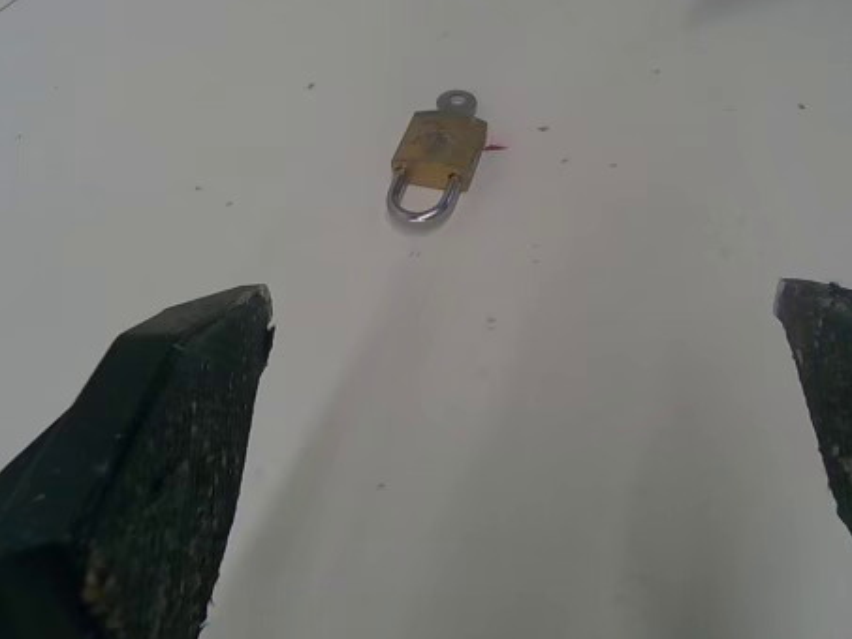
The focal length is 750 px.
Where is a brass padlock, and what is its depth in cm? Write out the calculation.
Position in the image: (442, 141)
Edge pixels: (398, 143), (472, 171)
Size in the image = √((472 − 398)² + (171 − 143)²) = 79 px
Physical size ≈ 2.4 cm
Distance from the camera = focal length × physical size / size in the image = 750 × 2.4 / 79 = 22.8 cm
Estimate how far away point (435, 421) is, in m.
0.18
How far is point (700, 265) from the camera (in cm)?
19.4
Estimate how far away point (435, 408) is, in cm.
17.8
